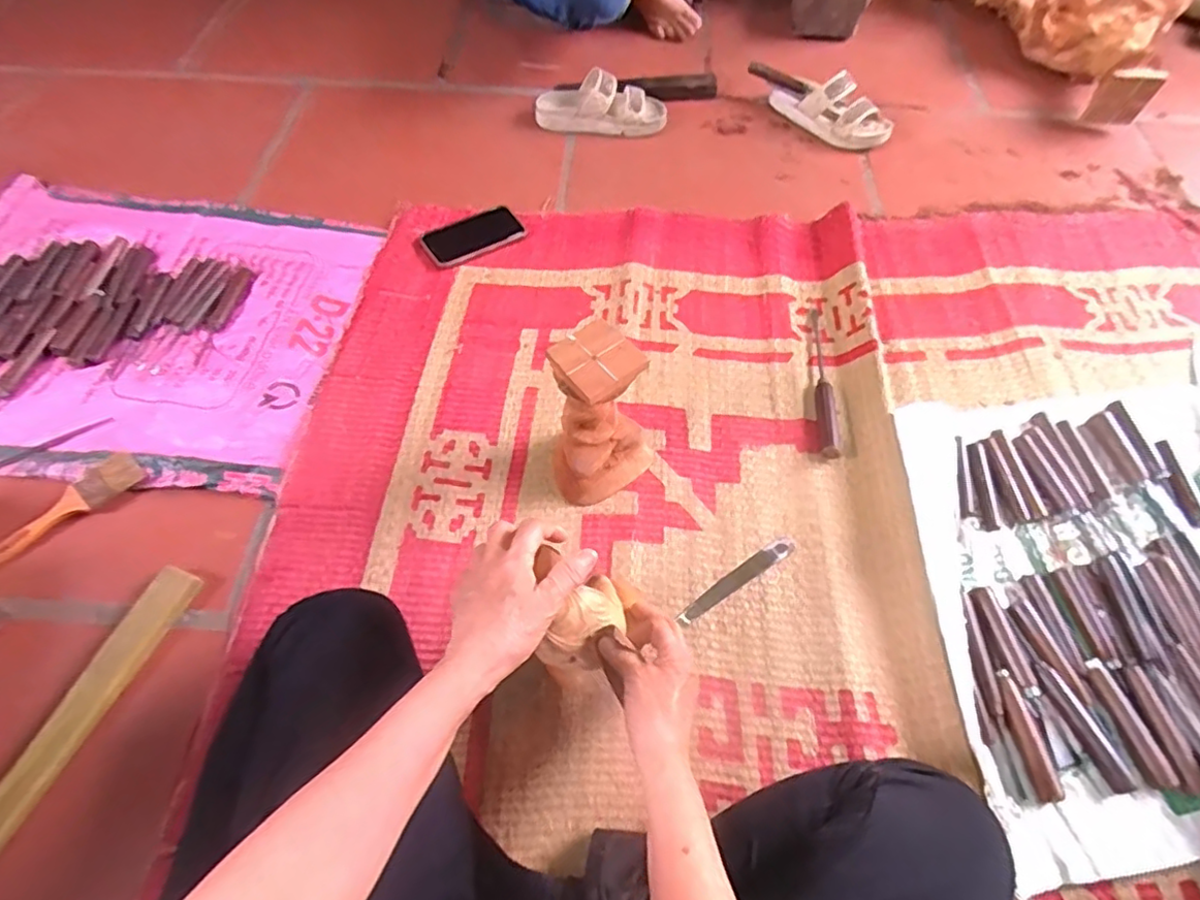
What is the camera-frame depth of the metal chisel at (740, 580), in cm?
69.1
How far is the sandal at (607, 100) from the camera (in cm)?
110.0
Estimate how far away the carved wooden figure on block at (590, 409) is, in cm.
69.5
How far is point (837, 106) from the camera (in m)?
1.06
